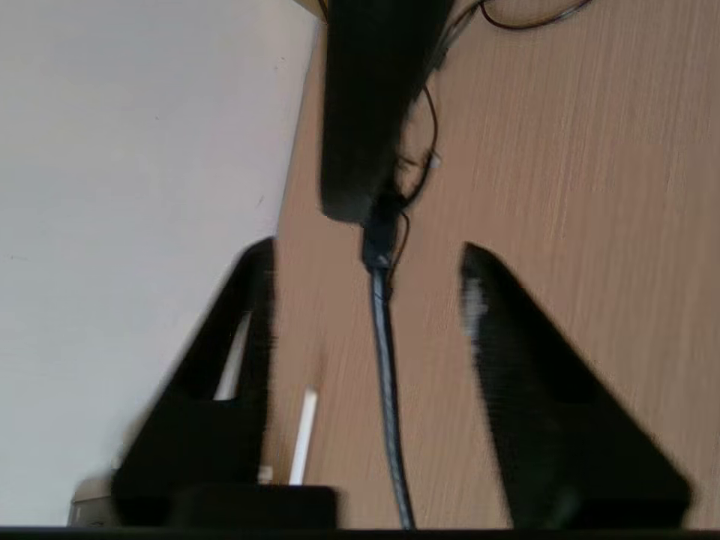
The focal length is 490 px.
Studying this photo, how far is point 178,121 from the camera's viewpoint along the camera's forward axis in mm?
508

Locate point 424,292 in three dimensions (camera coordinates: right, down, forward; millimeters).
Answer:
(61, 21, 471)

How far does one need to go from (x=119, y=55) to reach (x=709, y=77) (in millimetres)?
493

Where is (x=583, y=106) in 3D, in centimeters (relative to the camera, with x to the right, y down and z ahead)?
(18.2, -13.3, 40.8)

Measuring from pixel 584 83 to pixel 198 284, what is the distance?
42.6 cm

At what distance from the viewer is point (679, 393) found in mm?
330

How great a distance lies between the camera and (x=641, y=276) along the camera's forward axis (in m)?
0.358

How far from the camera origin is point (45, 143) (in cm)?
41.6

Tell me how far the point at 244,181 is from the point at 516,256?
32.8 cm

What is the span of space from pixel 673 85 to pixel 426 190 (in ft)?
0.692

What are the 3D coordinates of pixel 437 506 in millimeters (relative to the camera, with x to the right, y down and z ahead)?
(67, 204, 419)

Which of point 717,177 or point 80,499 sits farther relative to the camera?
point 80,499

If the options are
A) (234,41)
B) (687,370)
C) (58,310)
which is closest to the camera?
(687,370)

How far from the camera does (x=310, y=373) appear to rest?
54.4 centimetres

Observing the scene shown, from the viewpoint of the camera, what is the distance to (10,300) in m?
0.405

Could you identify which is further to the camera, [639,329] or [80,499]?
[80,499]

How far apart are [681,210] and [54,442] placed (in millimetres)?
560

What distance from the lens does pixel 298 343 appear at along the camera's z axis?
56.5 centimetres

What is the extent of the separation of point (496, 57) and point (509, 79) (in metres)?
0.030

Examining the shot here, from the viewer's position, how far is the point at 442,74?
1.662 ft

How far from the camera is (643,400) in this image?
1.124 ft

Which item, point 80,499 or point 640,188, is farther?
point 80,499

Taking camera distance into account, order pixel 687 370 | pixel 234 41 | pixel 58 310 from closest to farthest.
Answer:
pixel 687 370 → pixel 58 310 → pixel 234 41
